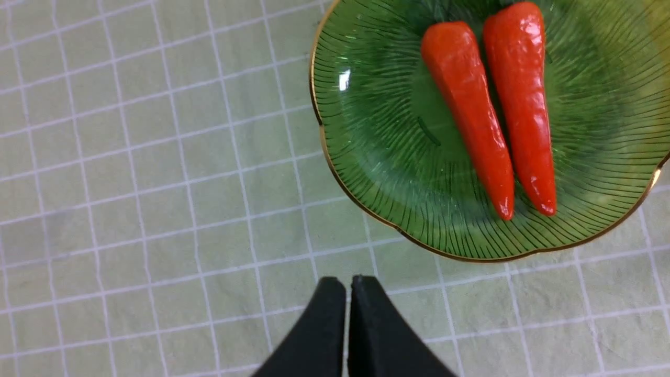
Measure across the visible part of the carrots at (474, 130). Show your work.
Actual span ≈ 14.1 cm
Endpoints: (441, 23), (502, 218)
Apparent span = √((502 − 441)² + (218 − 23)²) = 204 px
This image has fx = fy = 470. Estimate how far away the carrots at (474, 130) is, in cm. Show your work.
Depth = focal length × actual span ÷ apparent span = 470 × 14.1 ÷ 204 = 32.5 cm
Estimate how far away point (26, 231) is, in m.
0.429
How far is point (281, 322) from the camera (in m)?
0.379
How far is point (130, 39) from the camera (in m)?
0.413
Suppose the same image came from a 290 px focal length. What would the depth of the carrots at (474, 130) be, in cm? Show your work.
Depth = focal length × actual span ÷ apparent span = 290 × 14.1 ÷ 204 = 20.0 cm
